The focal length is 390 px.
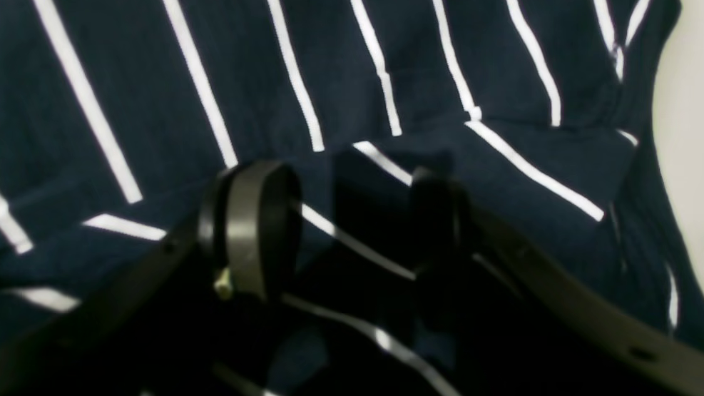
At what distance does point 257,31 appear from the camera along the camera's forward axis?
0.130 m

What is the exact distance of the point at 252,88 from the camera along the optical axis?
132mm

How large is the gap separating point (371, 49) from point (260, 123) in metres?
0.046

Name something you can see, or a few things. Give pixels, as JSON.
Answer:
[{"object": "T-shirt", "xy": [242, 54]}]

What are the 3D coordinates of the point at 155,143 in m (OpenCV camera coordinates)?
(-0.064, -0.018, 0.126)

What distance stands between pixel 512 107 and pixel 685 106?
0.094m

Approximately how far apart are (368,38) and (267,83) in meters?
0.038

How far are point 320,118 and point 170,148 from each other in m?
0.050

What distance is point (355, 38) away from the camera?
13.7 centimetres

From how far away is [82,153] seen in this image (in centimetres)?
12.1

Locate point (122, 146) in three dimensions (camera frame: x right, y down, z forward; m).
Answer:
(-0.074, -0.016, 0.124)

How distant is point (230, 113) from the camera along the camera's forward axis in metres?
0.131

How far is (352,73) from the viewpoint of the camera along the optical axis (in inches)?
5.41

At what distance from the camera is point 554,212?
4.92 inches

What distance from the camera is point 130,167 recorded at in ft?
0.406
